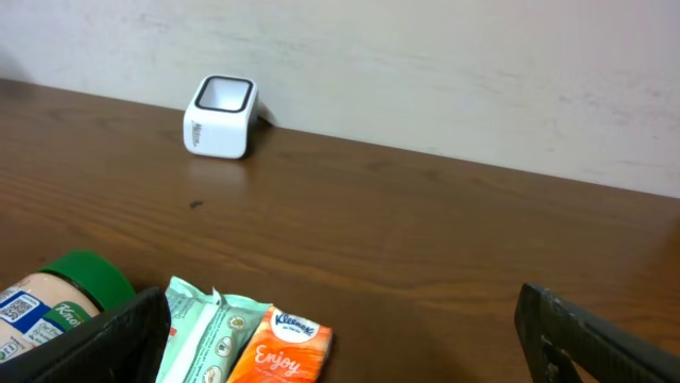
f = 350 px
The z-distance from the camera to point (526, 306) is 9.1 centimeters.
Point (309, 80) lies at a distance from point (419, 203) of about 27.2 centimeters.
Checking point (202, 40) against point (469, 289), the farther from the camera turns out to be point (202, 40).
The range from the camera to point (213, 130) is 46.9 centimeters.
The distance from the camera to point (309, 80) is 56.5 centimeters.
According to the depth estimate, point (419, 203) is 45.9 centimeters from the camera.
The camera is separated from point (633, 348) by 6.1 centimeters.
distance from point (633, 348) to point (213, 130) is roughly 47.7 centimeters
